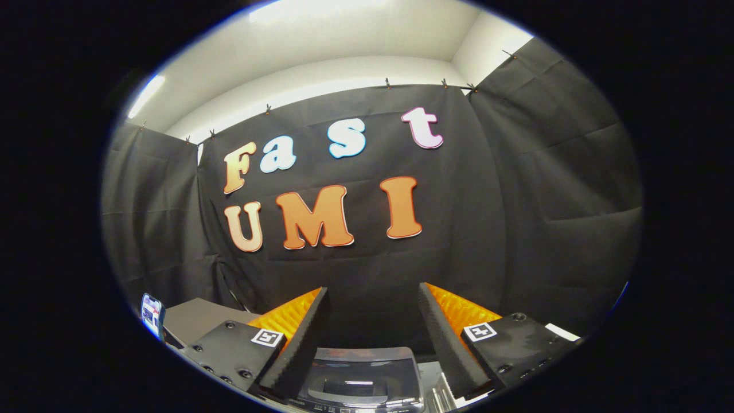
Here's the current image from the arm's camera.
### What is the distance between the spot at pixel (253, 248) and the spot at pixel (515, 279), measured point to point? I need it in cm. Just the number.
150.7

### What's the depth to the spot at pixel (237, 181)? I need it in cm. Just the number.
99.4

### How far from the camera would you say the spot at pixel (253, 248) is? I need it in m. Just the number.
0.954

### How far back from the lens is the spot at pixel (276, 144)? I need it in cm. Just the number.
99.1

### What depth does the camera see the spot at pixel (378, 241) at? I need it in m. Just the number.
0.887

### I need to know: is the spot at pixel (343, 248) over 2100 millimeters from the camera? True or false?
false

